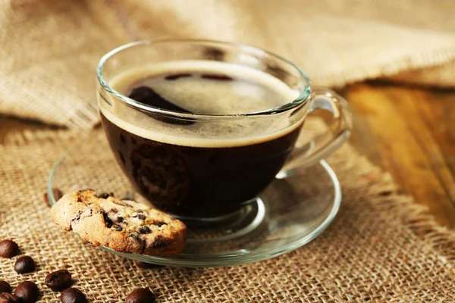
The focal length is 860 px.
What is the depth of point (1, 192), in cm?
43.2
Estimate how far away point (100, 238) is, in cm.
35.8
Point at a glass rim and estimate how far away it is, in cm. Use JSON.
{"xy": [201, 116], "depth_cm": 36.2}
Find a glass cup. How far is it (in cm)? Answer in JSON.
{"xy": [211, 142], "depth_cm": 36.9}
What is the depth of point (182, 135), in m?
0.369
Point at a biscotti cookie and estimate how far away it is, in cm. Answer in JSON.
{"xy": [119, 223], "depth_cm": 36.7}
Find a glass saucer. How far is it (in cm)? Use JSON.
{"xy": [240, 232], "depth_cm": 40.5}
